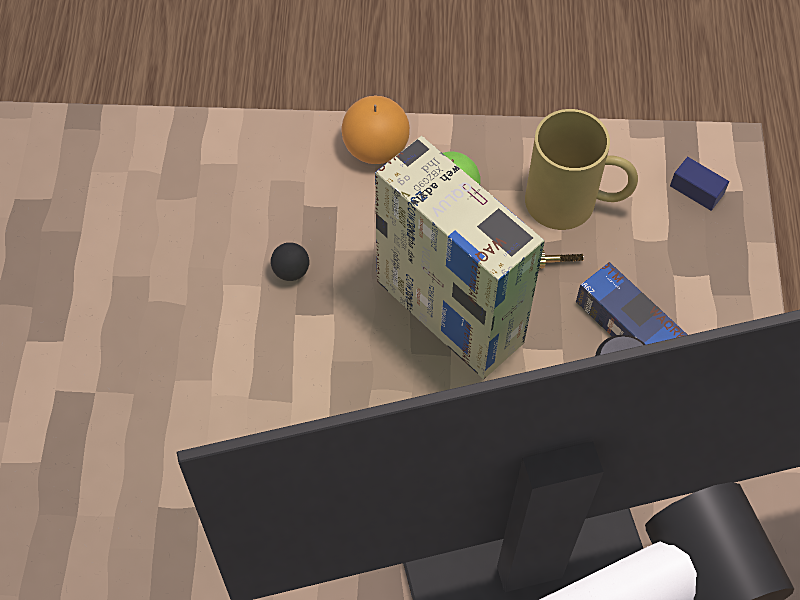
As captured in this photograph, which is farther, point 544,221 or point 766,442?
point 544,221

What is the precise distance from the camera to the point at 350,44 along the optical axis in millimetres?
2684

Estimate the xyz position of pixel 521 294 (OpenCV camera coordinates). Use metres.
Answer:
(0.112, -0.005, 1.225)

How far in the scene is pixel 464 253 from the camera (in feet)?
3.822

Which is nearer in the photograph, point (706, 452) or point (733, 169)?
point (706, 452)

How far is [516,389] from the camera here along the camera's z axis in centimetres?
87.4

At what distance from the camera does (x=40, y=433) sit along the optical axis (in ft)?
4.252

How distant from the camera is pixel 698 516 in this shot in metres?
0.777

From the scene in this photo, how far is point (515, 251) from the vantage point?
1161 mm

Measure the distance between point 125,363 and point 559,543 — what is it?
48.2cm

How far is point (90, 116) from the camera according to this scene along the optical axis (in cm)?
147.6

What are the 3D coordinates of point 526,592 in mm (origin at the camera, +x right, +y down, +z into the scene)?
(115, 267, 1214)

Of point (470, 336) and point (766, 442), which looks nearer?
point (766, 442)

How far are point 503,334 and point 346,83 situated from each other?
1.458 meters

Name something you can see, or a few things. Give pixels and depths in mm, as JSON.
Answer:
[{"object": "block", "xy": [699, 183], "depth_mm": 1407}, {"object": "bolt", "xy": [559, 258], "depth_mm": 1379}]

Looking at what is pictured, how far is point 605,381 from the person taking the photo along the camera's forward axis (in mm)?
901

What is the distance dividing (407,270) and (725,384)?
0.411 meters

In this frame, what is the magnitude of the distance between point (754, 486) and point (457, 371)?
0.307 meters
